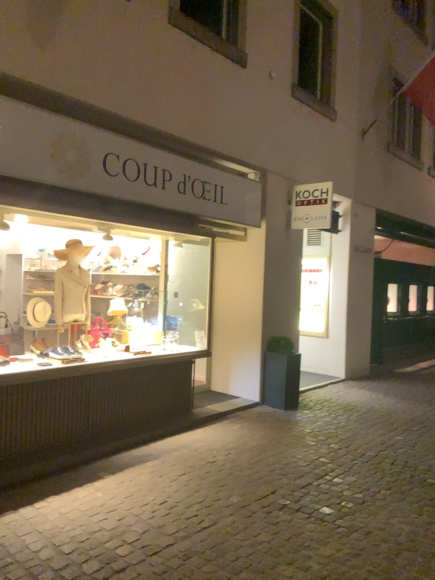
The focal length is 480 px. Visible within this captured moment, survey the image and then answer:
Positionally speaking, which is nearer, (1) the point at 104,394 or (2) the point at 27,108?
(2) the point at 27,108

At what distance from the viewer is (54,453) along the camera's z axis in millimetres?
4195

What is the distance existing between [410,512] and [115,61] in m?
4.42

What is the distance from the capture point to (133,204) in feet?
15.5

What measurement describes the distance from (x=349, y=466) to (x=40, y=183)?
3606 mm

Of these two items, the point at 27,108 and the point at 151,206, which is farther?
the point at 151,206

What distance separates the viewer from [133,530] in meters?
3.13

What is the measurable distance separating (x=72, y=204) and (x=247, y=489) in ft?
9.27

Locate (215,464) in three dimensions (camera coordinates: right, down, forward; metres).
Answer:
(-0.01, 1.59, 4.25)

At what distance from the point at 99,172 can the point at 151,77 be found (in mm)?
1128

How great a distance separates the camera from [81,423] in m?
4.64

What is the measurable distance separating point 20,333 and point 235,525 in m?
2.85

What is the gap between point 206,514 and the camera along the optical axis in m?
3.37

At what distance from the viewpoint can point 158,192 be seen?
4918 mm

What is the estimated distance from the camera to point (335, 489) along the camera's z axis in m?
3.81

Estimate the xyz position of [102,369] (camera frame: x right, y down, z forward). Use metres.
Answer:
(-1.11, 0.83, 4.64)

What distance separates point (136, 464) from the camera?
4.16 meters

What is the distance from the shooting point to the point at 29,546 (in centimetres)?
291

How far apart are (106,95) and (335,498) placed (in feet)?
12.8

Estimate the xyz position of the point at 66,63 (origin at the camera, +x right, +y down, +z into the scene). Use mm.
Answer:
(-1258, -1836, 4012)
